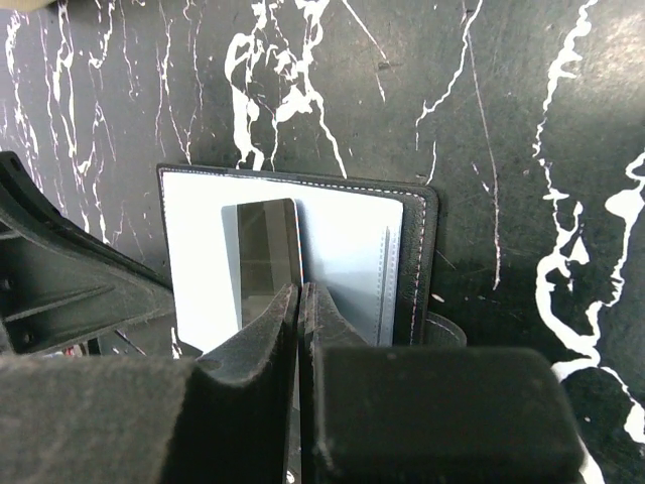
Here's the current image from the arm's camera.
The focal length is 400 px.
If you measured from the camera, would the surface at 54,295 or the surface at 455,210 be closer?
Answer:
the surface at 455,210
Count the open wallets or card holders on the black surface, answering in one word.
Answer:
One
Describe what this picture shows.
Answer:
A black gripper holds a dark, thin card at an open wallet with a pale interior, on a black surface with white marble-like veins.
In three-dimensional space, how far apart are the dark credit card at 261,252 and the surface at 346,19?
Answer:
3.6 inches
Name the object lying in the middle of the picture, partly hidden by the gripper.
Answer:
A wallet or card holder
